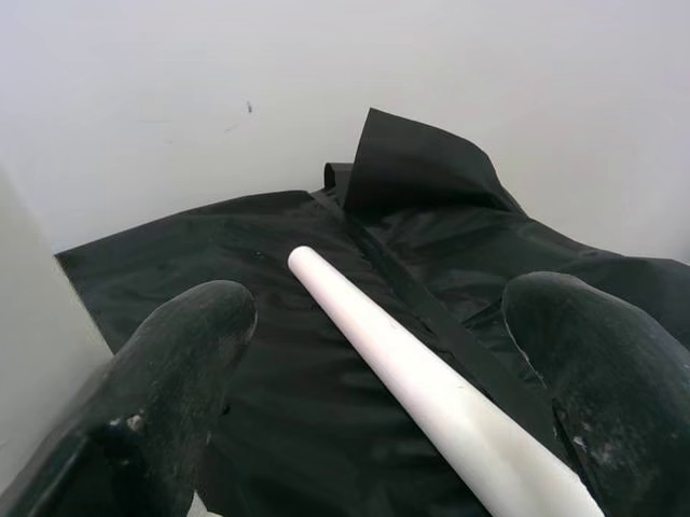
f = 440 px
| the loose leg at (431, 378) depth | 0.19 metres |
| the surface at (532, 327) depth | 0.09 metres |
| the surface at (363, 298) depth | 0.26 metres |
